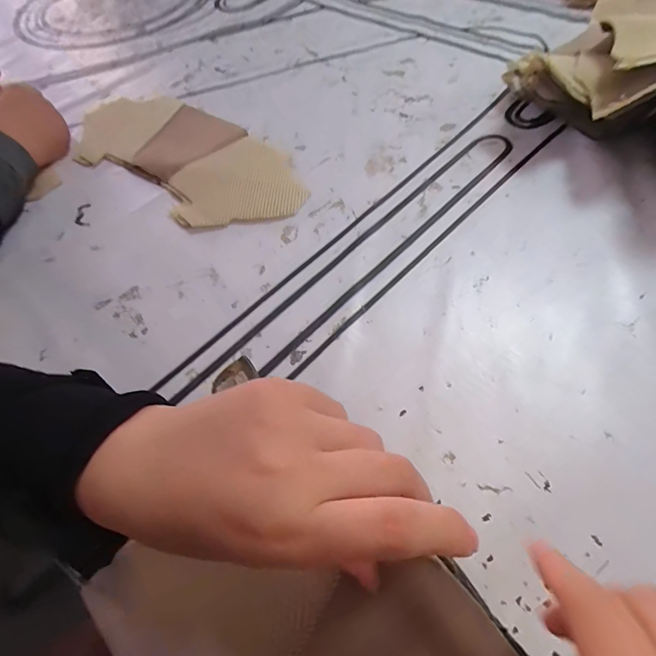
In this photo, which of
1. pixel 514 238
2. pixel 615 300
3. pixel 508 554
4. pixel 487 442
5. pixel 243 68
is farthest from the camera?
pixel 243 68

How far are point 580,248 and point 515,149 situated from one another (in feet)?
0.473

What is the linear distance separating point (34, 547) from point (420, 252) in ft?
2.862

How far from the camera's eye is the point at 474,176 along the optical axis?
429 millimetres

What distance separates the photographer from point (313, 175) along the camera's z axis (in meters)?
0.451

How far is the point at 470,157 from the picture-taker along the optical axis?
0.446 meters

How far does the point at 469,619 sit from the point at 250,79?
2.028ft

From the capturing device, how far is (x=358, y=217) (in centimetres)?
41.3

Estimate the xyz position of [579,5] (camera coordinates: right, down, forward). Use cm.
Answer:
(37.0, -47.4, 61.2)

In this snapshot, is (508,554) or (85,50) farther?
(85,50)

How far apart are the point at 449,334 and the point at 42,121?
0.568m

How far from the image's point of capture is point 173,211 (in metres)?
0.432

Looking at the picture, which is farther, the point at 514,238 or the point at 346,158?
the point at 346,158

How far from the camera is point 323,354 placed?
33.4cm

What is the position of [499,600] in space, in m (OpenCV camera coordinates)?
(0.098, 0.156, 0.238)

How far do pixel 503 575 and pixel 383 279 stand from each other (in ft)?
0.763

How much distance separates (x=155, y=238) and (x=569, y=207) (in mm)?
404

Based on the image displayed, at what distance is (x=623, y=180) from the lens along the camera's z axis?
40.5 cm

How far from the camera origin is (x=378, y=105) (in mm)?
502

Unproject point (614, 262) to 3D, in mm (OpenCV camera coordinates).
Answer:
(243, -55, 354)

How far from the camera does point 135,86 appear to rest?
0.591 metres

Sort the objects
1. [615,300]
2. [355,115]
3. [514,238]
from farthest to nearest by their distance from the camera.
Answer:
[355,115], [514,238], [615,300]

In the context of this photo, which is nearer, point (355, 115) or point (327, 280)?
point (327, 280)
